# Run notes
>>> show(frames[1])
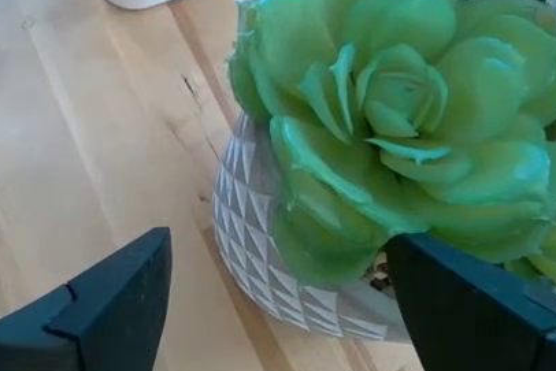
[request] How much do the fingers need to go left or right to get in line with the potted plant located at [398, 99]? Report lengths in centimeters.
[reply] 3.0 to the right
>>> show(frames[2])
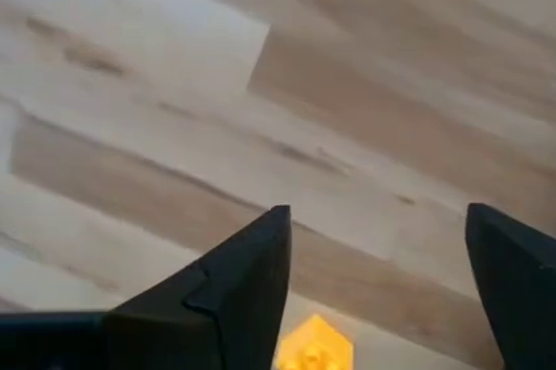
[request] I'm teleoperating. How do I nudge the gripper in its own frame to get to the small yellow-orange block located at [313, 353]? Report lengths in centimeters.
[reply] 2.7 to the left, 13.6 down and 8.8 forward
